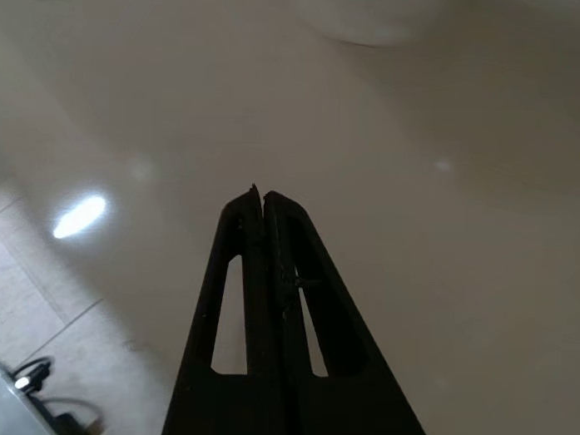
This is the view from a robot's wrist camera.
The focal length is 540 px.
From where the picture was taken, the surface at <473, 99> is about 20.3 cm away.
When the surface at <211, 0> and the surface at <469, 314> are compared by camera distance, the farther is the surface at <211, 0>.
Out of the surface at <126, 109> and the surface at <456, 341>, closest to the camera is the surface at <456, 341>.
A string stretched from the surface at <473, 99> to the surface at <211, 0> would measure 10.4 cm.
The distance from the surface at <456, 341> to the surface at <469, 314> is 0.9 cm.
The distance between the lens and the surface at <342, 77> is 19.9 cm.
